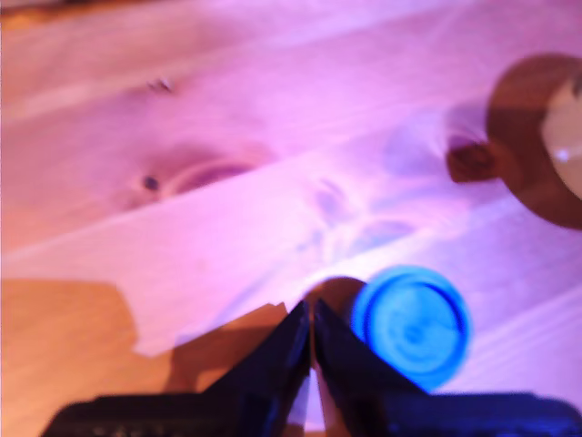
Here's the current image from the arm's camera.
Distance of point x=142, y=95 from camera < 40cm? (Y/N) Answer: Y
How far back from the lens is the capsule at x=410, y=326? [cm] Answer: 12.7
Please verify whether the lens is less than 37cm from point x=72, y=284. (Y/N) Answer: Y
